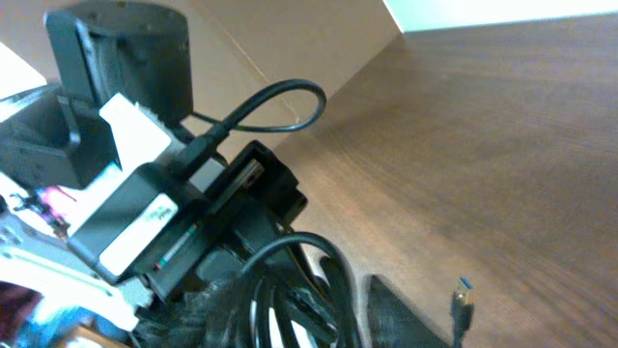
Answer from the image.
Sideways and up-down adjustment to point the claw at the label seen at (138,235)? 2.4 inches left, then 0.1 inches up.
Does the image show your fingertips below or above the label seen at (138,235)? Below.
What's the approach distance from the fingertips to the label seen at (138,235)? Around 0.9 inches.
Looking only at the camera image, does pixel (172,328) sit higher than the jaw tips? No.
